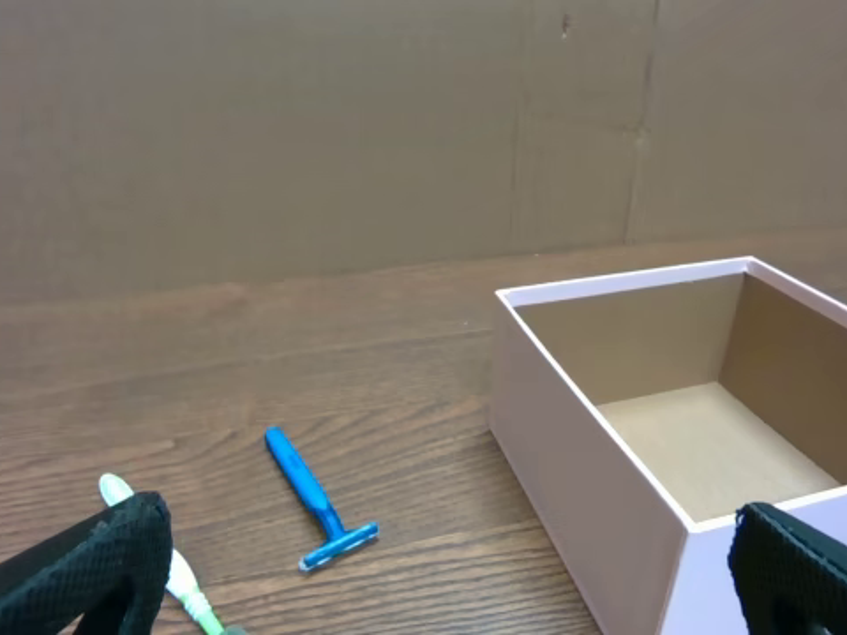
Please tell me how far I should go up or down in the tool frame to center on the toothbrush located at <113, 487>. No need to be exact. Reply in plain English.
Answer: In gripper coordinates, the vertical correction needed to align with the toothbrush located at <113, 487> is 6 inches down.
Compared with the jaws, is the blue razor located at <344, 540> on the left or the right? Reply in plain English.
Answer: Compared with the jaws, the blue razor located at <344, 540> is off to the left.
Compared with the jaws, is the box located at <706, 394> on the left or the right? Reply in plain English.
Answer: Compared with the jaws, the box located at <706, 394> is off to the right.
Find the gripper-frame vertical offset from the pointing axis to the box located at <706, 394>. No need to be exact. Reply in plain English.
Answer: The up/down move of the end effector in its own frame that lines it up with the box located at <706, 394> is 6 inches down.
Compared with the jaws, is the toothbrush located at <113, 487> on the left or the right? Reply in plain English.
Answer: Compared with the jaws, the toothbrush located at <113, 487> is off to the left.
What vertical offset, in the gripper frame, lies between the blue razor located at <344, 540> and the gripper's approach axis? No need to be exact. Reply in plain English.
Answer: Seen from the wrist camera, the blue razor located at <344, 540> sits off the gripper axis vertically, at 6 inches down.
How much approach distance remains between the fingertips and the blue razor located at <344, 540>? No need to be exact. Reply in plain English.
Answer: The approach-axis offset between the TCP and the blue razor located at <344, 540> is 6 inches.
